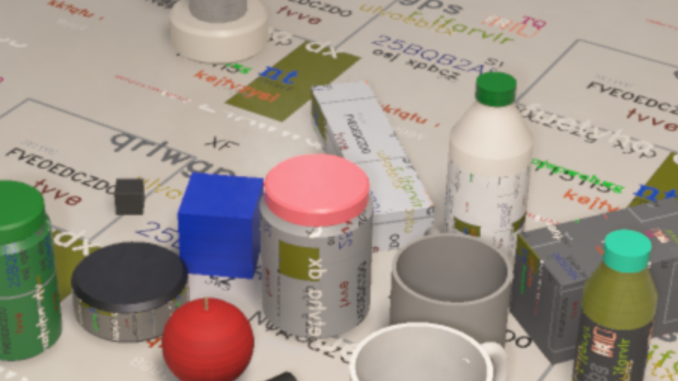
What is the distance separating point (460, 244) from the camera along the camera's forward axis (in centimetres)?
110.3

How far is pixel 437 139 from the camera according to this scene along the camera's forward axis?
135.0 centimetres

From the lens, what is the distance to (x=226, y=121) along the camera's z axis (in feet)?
4.495

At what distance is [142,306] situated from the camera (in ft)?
3.593

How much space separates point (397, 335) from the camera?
97.2 centimetres

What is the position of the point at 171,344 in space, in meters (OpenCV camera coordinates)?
(-0.114, 0.104, 1.046)

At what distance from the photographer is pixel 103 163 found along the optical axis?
1.310 m

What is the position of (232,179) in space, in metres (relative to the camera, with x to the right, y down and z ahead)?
(-0.082, -0.008, 1.190)

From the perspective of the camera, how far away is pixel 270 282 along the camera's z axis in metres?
1.105

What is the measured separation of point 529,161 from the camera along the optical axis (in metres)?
1.146

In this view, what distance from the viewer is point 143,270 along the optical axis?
1128 millimetres

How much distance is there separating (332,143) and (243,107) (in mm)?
130

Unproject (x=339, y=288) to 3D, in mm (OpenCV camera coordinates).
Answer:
(1, 69, 1092)
